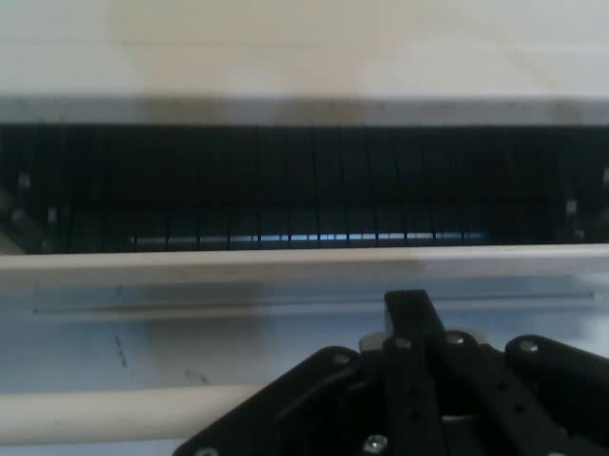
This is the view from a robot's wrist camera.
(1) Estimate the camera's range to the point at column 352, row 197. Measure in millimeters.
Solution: 493 mm
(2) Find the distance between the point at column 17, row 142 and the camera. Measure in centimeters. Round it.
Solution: 33 cm
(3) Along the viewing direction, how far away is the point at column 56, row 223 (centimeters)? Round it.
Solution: 40 cm
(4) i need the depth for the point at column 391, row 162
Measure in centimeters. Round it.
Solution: 51 cm
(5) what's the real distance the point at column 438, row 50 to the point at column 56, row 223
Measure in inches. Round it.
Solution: 12 in
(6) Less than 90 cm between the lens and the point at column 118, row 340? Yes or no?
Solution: yes
